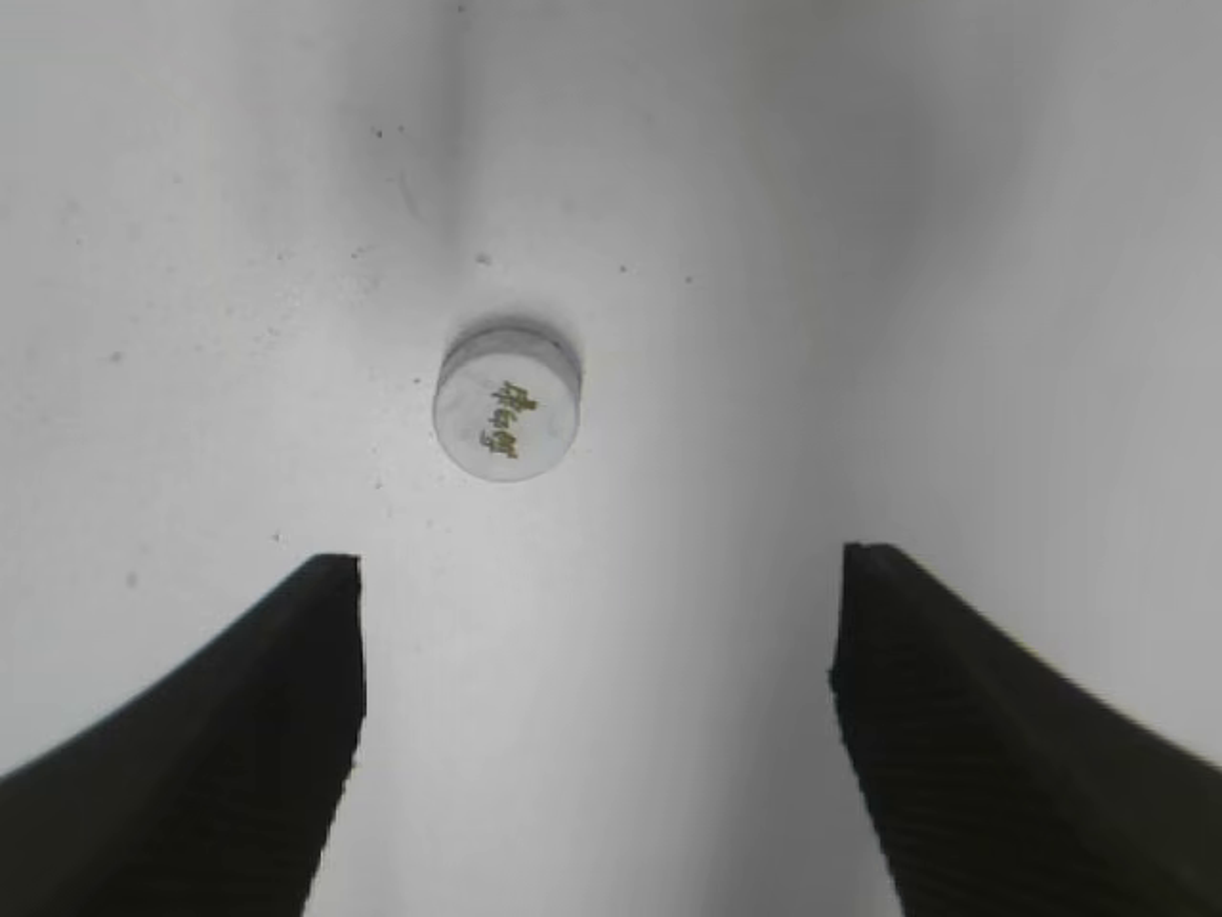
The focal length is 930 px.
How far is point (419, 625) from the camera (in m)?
0.21
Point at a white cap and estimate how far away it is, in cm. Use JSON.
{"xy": [506, 405], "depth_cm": 18.1}
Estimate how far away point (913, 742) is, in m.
0.10
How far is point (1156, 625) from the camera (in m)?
0.22
